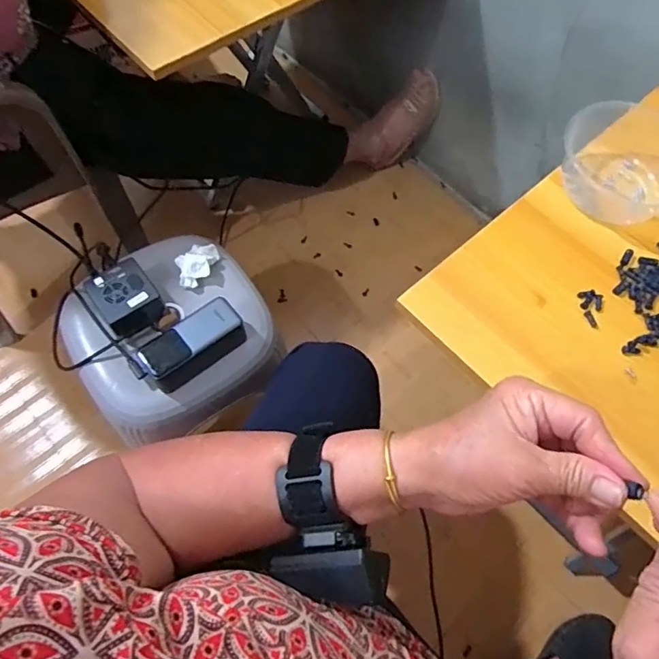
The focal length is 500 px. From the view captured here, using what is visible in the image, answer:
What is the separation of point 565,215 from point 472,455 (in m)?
0.369

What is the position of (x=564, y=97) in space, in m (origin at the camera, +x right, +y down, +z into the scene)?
(0.396, -0.391, 0.840)

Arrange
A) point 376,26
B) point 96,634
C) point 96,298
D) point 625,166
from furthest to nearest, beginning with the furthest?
point 376,26 > point 96,298 > point 625,166 > point 96,634

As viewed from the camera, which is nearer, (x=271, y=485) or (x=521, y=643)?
(x=271, y=485)

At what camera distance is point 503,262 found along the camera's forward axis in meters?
0.498

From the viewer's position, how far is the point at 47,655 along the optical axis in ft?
0.549

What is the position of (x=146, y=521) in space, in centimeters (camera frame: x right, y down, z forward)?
(-10.5, 11.0, 28.5)

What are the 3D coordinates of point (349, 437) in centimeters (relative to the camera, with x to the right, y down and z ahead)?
(1.2, 6.3, 29.2)

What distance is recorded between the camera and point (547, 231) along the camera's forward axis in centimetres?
51.1

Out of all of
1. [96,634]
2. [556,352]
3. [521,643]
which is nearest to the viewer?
[96,634]

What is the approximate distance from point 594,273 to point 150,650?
19.11 inches

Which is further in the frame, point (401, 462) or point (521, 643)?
point (521, 643)

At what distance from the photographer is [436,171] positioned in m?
1.201

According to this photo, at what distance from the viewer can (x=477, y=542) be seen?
0.810 metres

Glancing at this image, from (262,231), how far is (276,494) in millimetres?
865

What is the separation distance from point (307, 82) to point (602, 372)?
1247mm

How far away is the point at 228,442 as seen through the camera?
309mm

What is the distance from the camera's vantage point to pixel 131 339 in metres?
0.639

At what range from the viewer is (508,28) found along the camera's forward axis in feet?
2.786

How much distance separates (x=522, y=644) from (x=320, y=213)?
2.895ft

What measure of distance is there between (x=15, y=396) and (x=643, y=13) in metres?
1.146

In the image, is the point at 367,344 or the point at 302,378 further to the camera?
the point at 367,344

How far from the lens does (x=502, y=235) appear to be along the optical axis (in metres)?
0.507
